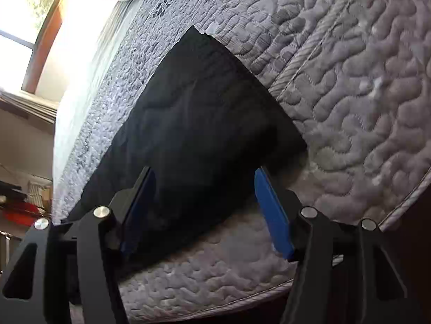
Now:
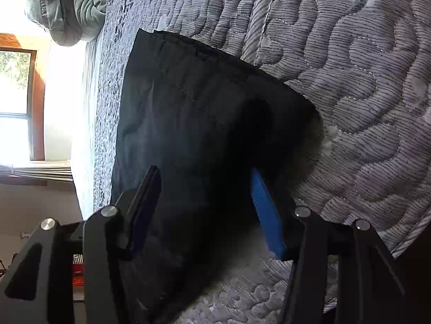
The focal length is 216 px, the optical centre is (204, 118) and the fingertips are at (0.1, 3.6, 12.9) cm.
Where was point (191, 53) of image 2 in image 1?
[234, 70]
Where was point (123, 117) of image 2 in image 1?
[151, 93]
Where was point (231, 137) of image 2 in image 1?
[248, 145]
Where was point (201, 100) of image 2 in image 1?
[234, 112]
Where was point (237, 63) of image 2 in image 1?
[265, 93]
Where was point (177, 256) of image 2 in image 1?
[161, 219]
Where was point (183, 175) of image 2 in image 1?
[198, 159]
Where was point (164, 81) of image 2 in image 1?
[207, 84]
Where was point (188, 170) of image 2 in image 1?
[204, 157]
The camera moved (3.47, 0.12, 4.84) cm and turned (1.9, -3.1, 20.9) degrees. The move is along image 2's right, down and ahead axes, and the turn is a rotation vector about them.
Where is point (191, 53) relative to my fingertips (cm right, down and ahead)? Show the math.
Same point in image 1: (234, 70)
Lens distortion: small
With the camera's turn undone = (234, 70) rotated by (-1.9, 3.1, -20.9) degrees = (228, 67)
Disparity in x = 228 − 191 = 37 px
Pixels from centre = 228 − 204 = 24 px
Depth = (focal length × move right − pixels from centre × move ahead) / disparity = (216 × 3.47 − 24 × 4.84) / 37 = (749.52 − 116.16) / 37 = 633.36 / 37 = 17.1 cm
Right of the camera ≈ -1.1 cm
Down from the camera ≈ -5.3 cm
Offset = (right, down, depth) − fingertips = (-1.1, -5.3, 17.1) − (0.1, 3.6, 12.9) = (-1.2, -8.9, 4.2) cm
Between the fingers? no
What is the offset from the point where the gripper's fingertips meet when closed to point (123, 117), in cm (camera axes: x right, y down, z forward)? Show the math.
Same point in image 1: (151, 93)
Lens distortion: too large to triangulate
Estimated depth ≈ 25.3 cm
Right of the camera ≈ -10.1 cm
Down from the camera ≈ -0.1 cm
Offset = (right, down, depth) − fingertips = (-10.1, -0.1, 25.3) − (0.1, 3.6, 12.9) = (-10.2, -3.7, 12.4) cm
Between the fingers? no
